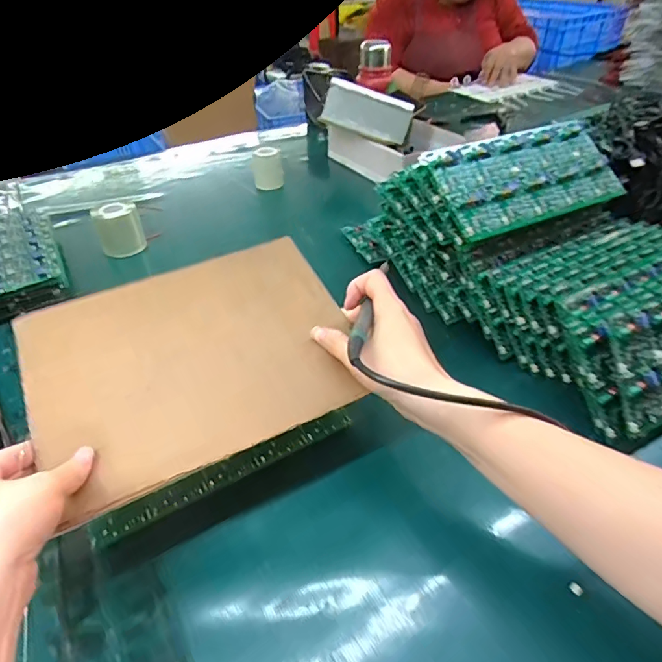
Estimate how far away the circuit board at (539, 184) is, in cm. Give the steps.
Edge pixels: (445, 230), (616, 176)
Actual span ≈ 18.8 cm
Apparent span = sqrt((616 - 445)^2 + (230 - 176)^2) = 179 px
Focal length ≈ 460 px
Depth = focal length * actual span / apparent span = 460 * 18.8 / 179 = 48.3 cm
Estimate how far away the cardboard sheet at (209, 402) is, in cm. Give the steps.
Edge pixels: (29, 429), (347, 323)
Actual span ≈ 27.1 cm
Apparent span = sqrt((347 - 29)^2 + (429 - 323)^2) = 335 px
Depth = focal length * actual span / apparent span = 460 * 27.1 / 335 = 37.2 cm
